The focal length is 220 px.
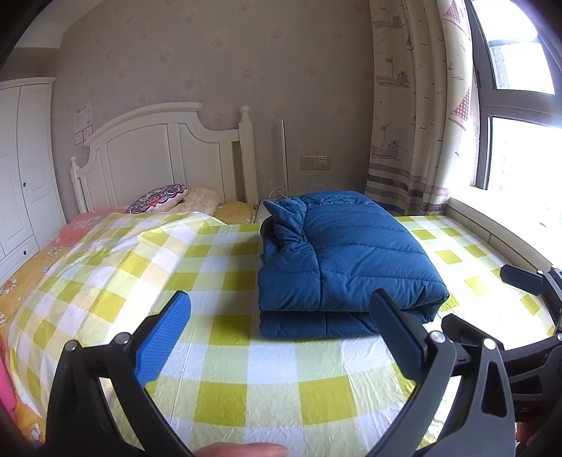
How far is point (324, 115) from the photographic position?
3.630 feet

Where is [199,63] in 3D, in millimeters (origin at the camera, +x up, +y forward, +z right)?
(1012, 940, -485)

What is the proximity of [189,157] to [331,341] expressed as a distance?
122.4cm

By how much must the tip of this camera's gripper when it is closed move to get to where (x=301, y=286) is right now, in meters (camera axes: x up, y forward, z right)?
(-0.023, 0.092, 0.022)

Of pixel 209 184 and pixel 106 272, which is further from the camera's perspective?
pixel 209 184

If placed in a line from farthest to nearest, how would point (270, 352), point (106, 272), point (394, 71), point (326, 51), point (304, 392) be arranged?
point (326, 51) > point (394, 71) > point (106, 272) > point (270, 352) > point (304, 392)

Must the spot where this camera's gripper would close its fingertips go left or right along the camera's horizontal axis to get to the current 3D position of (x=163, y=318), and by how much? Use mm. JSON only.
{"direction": "left", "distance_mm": 49}

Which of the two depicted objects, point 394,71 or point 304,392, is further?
point 394,71

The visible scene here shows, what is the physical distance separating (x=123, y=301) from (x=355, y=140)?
132.3 cm

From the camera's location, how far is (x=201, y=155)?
1148 mm

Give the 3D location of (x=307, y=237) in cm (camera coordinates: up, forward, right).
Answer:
(-0.8, 31.2, 4.0)

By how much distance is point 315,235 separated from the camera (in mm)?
303

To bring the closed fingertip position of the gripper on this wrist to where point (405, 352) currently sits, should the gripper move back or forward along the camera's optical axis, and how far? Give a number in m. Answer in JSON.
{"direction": "back", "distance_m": 0.066}

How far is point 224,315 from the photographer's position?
0.289 m

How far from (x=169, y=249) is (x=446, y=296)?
1.609 ft

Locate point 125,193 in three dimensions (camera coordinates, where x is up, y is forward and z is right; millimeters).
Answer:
(259, 1186, -1059)

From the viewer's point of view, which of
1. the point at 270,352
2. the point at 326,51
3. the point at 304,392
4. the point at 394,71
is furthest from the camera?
the point at 326,51

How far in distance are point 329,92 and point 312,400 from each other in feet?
4.377

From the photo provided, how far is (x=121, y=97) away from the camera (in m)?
0.950

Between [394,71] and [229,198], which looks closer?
[394,71]

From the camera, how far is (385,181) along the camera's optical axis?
946mm

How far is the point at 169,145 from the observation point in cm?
110.2

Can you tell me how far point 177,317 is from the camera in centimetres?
8.9

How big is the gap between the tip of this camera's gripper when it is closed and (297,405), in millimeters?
149

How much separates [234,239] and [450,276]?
1.528 feet

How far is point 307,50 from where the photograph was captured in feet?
3.041

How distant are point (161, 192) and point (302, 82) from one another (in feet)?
3.255
